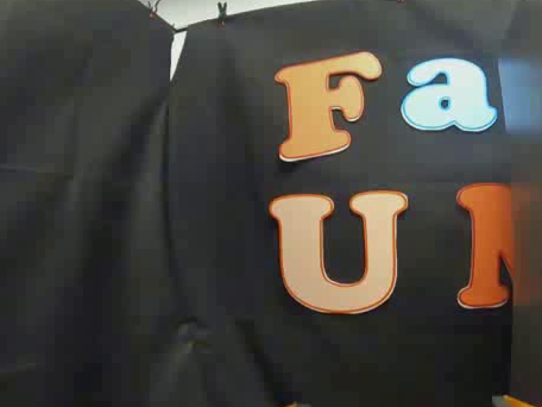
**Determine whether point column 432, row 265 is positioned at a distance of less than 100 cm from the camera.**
yes

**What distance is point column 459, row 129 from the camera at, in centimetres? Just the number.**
81.9

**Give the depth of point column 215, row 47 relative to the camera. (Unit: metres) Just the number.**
1.052

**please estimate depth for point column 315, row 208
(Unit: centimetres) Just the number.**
89.1

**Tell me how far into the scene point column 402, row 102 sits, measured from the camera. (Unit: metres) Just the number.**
0.878

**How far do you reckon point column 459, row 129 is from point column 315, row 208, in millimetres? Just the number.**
406

